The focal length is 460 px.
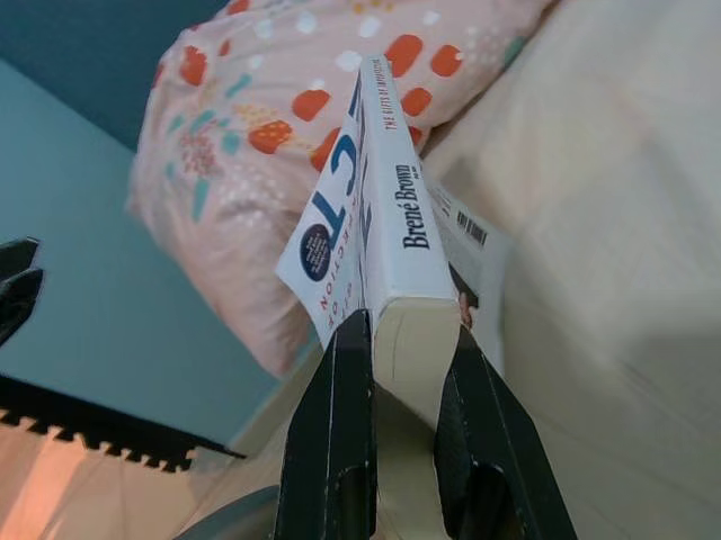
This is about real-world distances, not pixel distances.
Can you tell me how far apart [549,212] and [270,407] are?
2.806ft

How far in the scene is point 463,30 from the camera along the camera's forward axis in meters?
0.37

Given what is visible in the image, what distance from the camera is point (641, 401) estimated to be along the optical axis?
0.598 ft

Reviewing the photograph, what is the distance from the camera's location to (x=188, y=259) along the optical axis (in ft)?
1.41

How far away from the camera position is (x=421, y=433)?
80 millimetres

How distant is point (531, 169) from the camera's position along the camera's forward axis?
30.7cm

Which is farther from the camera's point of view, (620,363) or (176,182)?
(176,182)

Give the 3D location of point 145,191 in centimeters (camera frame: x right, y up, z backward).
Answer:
(-23.6, 8.2, -50.7)

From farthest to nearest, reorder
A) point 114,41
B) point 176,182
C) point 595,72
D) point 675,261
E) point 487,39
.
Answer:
point 114,41 → point 176,182 → point 487,39 → point 595,72 → point 675,261

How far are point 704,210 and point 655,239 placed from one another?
0.087 ft

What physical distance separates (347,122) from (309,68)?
0.557 feet

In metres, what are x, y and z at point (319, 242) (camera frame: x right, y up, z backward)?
(-0.024, 0.014, -0.273)

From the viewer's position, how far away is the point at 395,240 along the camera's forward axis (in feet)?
0.27

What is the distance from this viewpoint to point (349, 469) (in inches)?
2.43

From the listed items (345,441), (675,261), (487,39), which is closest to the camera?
(345,441)

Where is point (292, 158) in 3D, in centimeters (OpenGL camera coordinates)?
(-5.5, 8.8, -37.6)

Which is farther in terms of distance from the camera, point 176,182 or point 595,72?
point 176,182

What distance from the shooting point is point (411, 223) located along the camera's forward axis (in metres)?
0.09

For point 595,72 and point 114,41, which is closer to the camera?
point 595,72

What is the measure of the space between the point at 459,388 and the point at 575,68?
34.0cm

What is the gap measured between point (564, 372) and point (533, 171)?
0.481 ft

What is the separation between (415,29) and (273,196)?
177 millimetres

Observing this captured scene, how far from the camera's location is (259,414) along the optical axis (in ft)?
3.25
